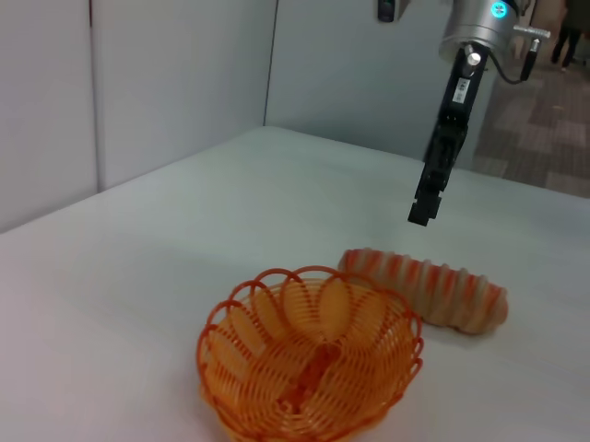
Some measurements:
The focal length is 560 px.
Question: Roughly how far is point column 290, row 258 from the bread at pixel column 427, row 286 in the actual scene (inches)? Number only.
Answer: 5.3

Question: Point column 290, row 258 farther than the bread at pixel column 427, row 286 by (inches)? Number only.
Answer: 3.2

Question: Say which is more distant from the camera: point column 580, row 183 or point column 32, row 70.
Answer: point column 580, row 183

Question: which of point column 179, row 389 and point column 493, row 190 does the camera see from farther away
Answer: point column 493, row 190

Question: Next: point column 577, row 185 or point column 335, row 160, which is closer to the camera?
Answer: point column 335, row 160

